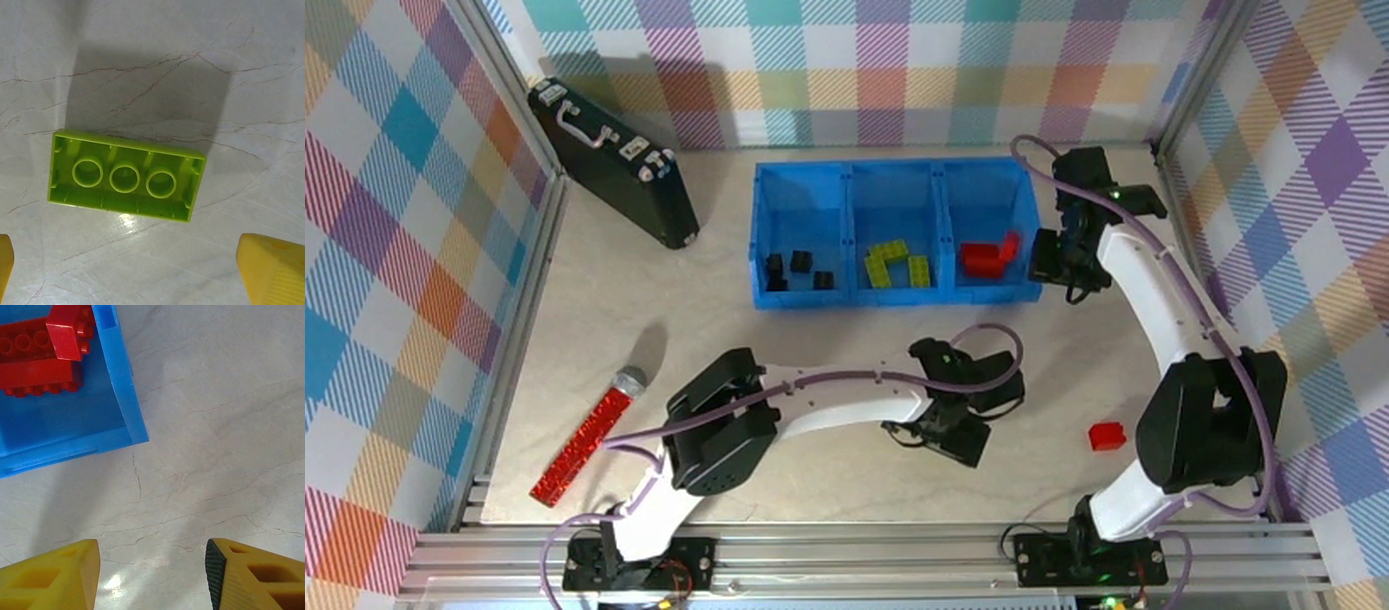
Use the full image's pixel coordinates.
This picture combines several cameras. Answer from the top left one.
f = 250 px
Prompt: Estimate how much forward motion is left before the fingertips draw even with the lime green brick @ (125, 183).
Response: That'd be 2.4 cm.

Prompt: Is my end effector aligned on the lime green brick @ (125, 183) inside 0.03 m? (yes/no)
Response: yes

